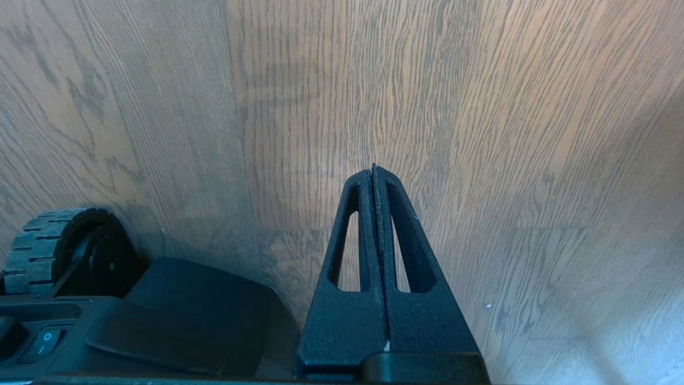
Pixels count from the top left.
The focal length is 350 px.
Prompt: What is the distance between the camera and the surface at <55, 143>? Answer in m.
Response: By my estimate, the surface at <55, 143> is 0.410 meters from the camera.

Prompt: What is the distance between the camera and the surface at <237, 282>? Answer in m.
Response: By my estimate, the surface at <237, 282> is 0.472 meters from the camera.

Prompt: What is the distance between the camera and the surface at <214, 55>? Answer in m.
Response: By my estimate, the surface at <214, 55> is 0.361 meters from the camera.

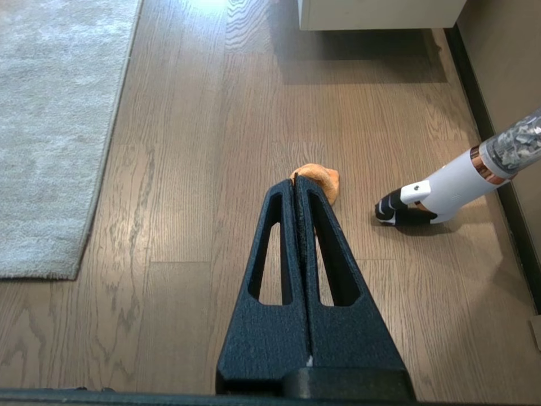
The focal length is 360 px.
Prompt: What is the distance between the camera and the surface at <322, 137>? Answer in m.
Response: By my estimate, the surface at <322, 137> is 0.882 meters from the camera.

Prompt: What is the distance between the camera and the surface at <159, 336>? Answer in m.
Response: By my estimate, the surface at <159, 336> is 0.682 meters from the camera.

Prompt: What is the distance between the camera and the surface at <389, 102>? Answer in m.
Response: By my estimate, the surface at <389, 102> is 0.934 meters from the camera.

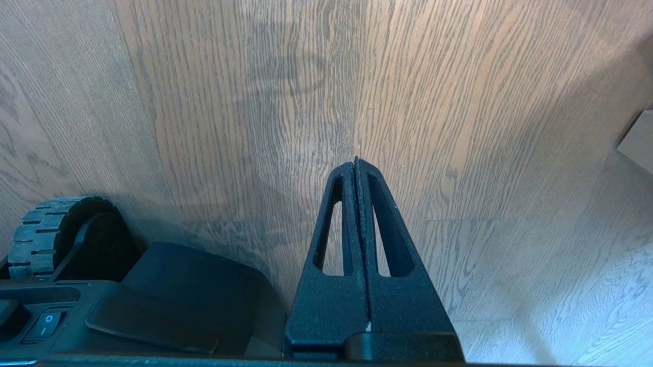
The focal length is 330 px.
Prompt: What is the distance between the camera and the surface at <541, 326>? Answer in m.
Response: By my estimate, the surface at <541, 326> is 0.731 meters from the camera.

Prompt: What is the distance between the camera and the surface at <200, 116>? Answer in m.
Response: By my estimate, the surface at <200, 116> is 0.400 meters from the camera.

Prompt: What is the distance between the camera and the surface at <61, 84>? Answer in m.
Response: By my estimate, the surface at <61, 84> is 0.370 meters from the camera.

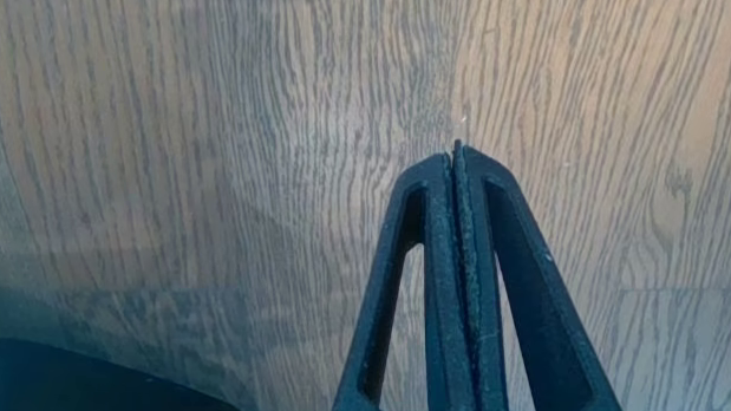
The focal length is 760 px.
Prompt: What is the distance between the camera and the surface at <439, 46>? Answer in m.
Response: By my estimate, the surface at <439, 46> is 0.405 meters from the camera.

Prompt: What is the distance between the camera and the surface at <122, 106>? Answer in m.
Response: By my estimate, the surface at <122, 106> is 0.423 meters from the camera.

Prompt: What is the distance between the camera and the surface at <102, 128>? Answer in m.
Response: By my estimate, the surface at <102, 128> is 0.431 meters from the camera.

